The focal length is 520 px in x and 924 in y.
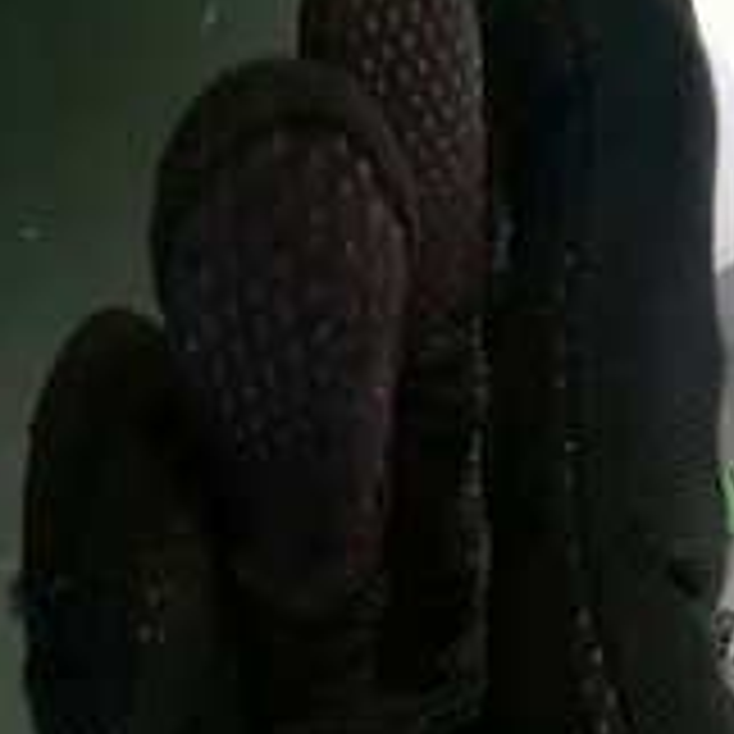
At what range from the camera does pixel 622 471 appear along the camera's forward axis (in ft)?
0.20

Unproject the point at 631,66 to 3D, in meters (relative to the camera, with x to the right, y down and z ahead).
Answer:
(0.033, -0.021, 0.065)

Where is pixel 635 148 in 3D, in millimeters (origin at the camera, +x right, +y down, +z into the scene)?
(33, -15, 64)

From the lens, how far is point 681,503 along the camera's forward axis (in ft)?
0.20

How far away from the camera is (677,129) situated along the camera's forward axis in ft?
0.21

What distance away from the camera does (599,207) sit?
2.49 inches

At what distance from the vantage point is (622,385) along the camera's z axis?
0.203 ft

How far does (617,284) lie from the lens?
63mm

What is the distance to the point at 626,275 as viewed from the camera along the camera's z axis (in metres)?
0.06

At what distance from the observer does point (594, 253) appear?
6.3cm

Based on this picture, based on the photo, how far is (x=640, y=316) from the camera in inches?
2.46

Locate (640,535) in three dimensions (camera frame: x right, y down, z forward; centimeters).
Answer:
(3.2, 1.1, 6.1)
